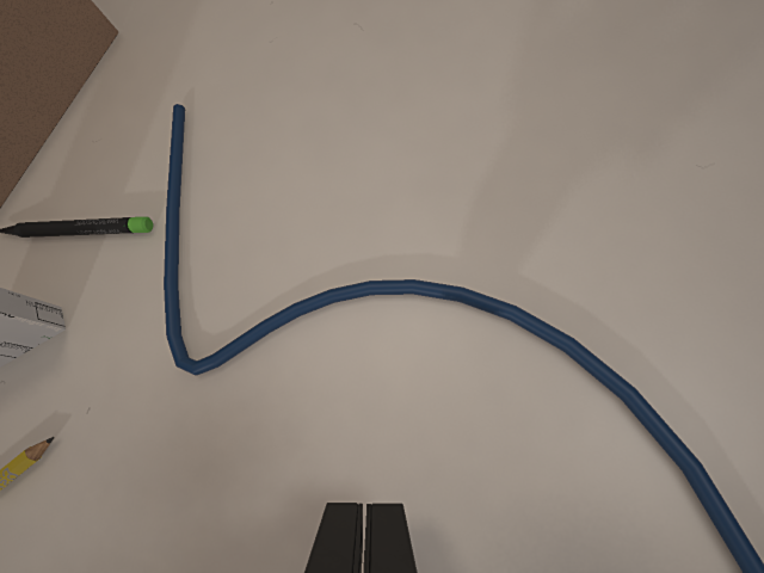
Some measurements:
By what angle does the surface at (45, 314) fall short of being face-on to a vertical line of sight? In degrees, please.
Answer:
90°.
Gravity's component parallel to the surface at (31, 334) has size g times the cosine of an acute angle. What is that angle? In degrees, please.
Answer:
0°.
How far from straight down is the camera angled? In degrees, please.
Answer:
23°.
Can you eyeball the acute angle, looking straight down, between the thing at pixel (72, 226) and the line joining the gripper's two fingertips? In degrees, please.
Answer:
3°.
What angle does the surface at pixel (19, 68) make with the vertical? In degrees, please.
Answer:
0°.
